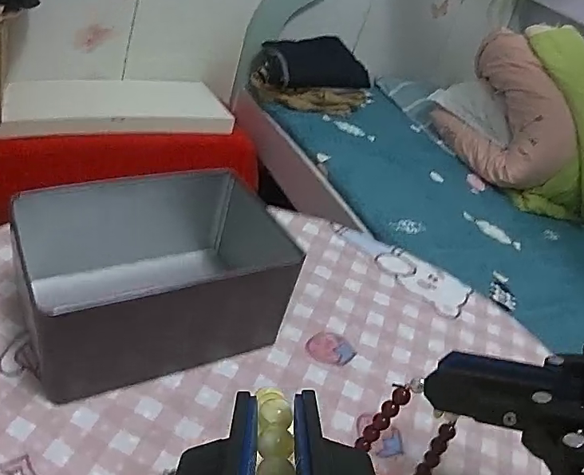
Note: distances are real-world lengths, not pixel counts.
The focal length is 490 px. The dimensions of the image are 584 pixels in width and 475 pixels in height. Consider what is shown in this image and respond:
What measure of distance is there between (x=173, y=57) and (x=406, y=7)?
881mm

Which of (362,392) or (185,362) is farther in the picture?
(362,392)

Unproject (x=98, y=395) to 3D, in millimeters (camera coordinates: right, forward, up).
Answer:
(-102, 236, -82)

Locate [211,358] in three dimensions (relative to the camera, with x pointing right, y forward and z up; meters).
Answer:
(-0.046, 0.272, -0.068)

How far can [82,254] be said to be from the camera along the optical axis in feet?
0.958

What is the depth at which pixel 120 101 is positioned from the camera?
4.266 feet

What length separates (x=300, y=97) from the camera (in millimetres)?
1444

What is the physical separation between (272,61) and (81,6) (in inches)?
23.78

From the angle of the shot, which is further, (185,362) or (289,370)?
(289,370)

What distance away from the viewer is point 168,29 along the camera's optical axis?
56.25 inches

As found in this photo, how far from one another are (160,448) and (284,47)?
1.416 metres

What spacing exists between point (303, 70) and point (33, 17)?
2.721 ft

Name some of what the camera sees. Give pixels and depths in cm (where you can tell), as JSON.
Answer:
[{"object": "dark red bead bracelet", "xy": [392, 425]}, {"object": "open grey metal tin", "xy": [148, 274], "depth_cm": 32.1}]

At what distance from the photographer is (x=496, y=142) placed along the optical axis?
1.456 m

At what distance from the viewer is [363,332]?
33.3 cm

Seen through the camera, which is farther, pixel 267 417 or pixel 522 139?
pixel 522 139

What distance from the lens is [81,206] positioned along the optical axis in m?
0.271

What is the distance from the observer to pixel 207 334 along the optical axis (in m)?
0.256
